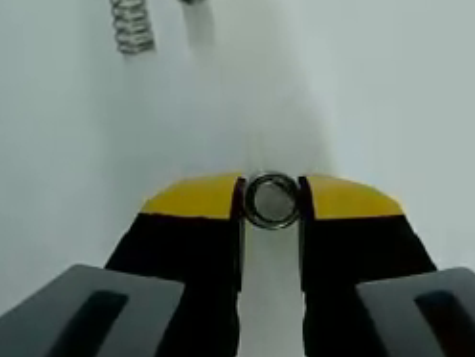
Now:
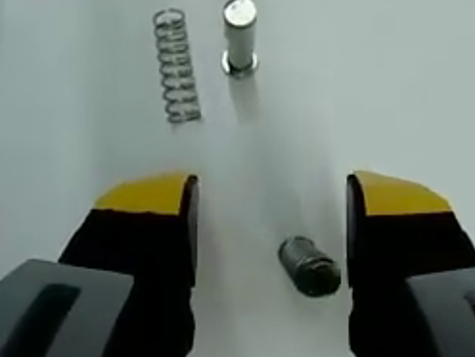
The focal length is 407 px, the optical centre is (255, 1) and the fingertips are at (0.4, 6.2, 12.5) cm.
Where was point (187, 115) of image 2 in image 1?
[139, 45]
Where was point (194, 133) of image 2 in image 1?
[147, 63]
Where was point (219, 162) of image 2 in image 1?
[173, 92]
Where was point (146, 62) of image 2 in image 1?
out of view
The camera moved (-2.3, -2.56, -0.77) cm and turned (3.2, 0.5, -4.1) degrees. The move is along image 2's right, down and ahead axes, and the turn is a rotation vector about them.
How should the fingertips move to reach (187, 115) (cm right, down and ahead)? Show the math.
Match in image 1: (139, 45)
Lens distortion: small
Without the rotation = (139, 45) rotated by (-3.2, -0.5, 4.1) degrees = (131, 60)
Disparity in x = 131 - 187 = -56 px
Pixels from centre = 131 - 255 = -124 px
Depth = (focal length * move right - pixels from centre * move ahead) / disparity = (407 * (-2.3) - (-124) * (-0.77)) / (-56) = (-936.1 - 95.48) / (-56) = -1031.58 / (-56) = 18.4 cm
Right of the camera ~ -3.2 cm
Down from the camera ~ 5.4 cm
From the fingertips = (right, down, depth) - fingertips = (-3.2, 5.4, 18.4) - (0.4, 6.2, 12.5) = (-3.6, -0.8, 5.9) cm
Between the fingers? no
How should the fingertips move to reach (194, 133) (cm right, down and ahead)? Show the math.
Match in image 1: (147, 63)
Lens distortion: small
Without the rotation = (147, 63) rotated by (-3.2, -0.5, 4.1) degrees = (137, 78)
Disparity in x = 137 - 194 = -57 px
Pixels from centre = 137 - 255 = -118 px
Depth = (focal length * move right - pixels from centre * move ahead) / disparity = (407 * (-2.3) - (-118) * (-0.77)) / (-57) = (-936.1 - 90.86) / (-57) = -1026.96 / (-57) = 18.0 cm
Right of the camera ~ -2.9 cm
Down from the camera ~ 6.2 cm
From the fingertips = (right, down, depth) - fingertips = (-2.9, 6.2, 18.0) - (0.4, 6.2, 12.5) = (-3.3, 0.0, 5.5) cm
Between the fingers? no
